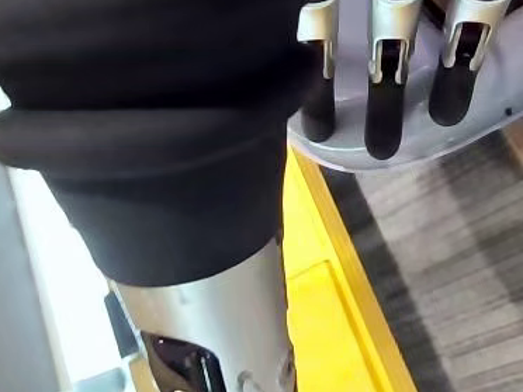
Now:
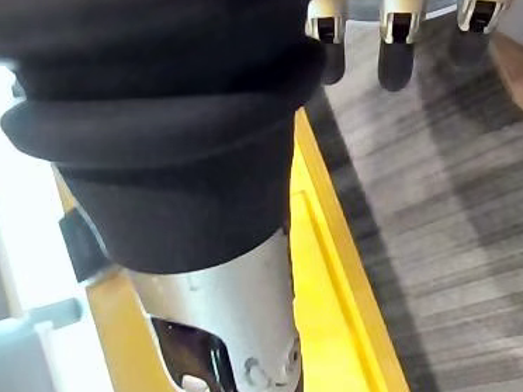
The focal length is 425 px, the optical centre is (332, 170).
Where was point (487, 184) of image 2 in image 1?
[511, 239]
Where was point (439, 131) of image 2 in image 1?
[458, 188]
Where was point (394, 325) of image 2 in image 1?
[429, 388]
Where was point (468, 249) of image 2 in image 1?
[500, 305]
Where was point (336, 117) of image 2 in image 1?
[358, 179]
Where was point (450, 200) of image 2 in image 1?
[476, 256]
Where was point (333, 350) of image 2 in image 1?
out of view
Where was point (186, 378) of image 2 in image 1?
on the gripper
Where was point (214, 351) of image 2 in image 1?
on the gripper
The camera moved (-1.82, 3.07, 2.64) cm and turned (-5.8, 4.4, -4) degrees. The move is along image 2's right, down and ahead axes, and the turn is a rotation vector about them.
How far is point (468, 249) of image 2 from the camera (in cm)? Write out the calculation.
Match in image 1: (500, 305)
Lens distortion: small
With the camera's turn undone = (500, 305) rotated by (5.8, -4.4, 4) degrees = (452, 266)
Shift in y = 266 - 249 = 17 px
Pixels from centre = 266 - 170 = 96 px
Depth = (focal length * move down - pixels from centre * move ahead) / shift = (425 * 3.07 - 96 * 2.64) / 17 = (1304.75 - 253.44) / 17 = 1051.31 / 17 = 61.8 cm
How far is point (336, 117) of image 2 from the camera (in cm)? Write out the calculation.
Match in image 1: (358, 179)
Lens distortion: small
With the camera's turn undone = (358, 179) rotated by (5.8, -4.4, 4) degrees = (326, 137)
Shift in y = 137 - 117 = 20 px
Pixels from centre = 137 - 170 = -33 px
Depth = (focal length * move down - pixels from centre * move ahead) / shift = (425 * 3.07 - (-33) * 2.64) / 20 = (1304.75 - (-87.12)) / 20 = 1391.87 / 20 = 69.6 cm
